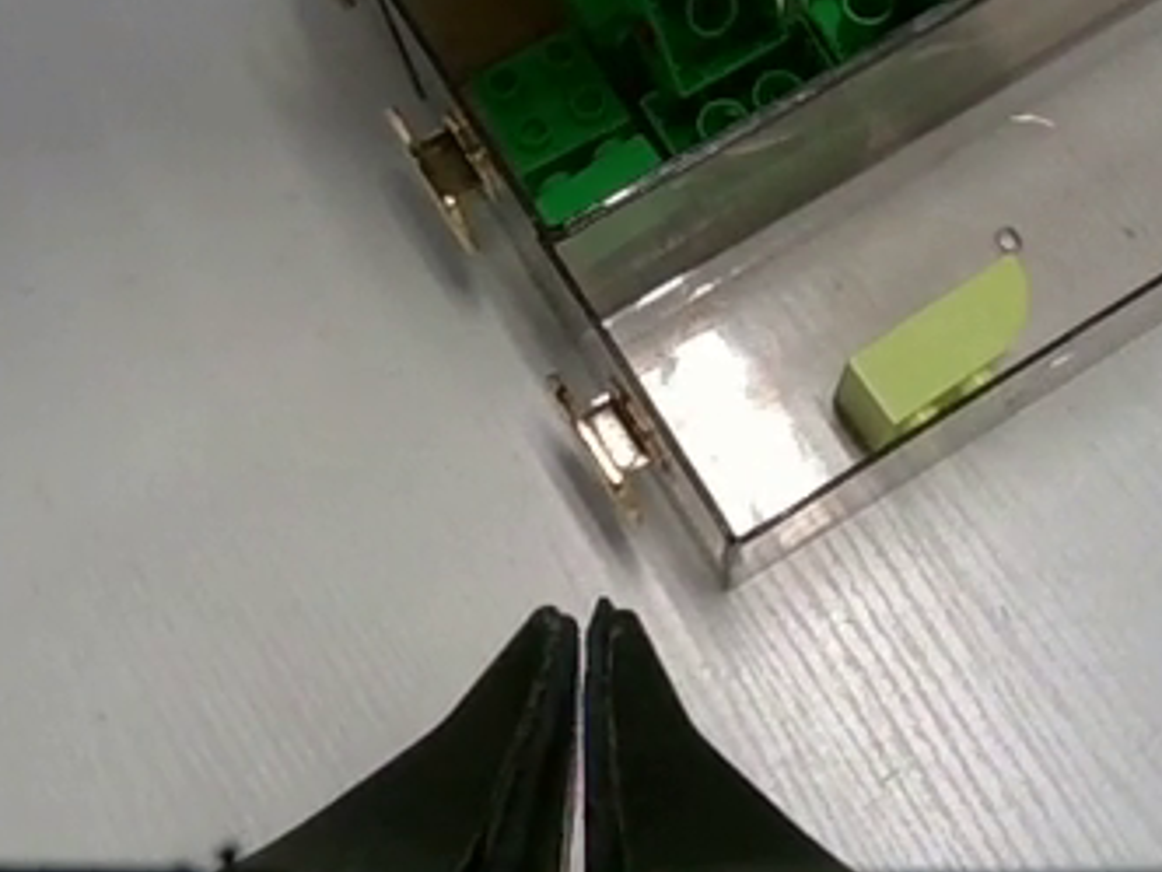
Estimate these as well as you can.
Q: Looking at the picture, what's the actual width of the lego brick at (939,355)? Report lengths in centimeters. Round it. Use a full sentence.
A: The width of the lego brick at (939,355) is 2 centimeters.
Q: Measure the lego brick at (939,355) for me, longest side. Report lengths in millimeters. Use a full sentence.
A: A ruler laid along the lego brick at (939,355) would read about 52 millimeters.
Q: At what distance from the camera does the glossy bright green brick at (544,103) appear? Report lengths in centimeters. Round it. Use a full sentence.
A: The glossy bright green brick at (544,103) sits 35 centimeters from the camera.
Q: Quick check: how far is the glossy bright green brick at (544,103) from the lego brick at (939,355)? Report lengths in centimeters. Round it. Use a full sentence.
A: The glossy bright green brick at (544,103) and the lego brick at (939,355) sit about 12 centimeters from each other.
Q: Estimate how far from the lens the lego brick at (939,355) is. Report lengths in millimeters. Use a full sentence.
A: Measured from the camera, the lego brick at (939,355) is 316 millimeters away.
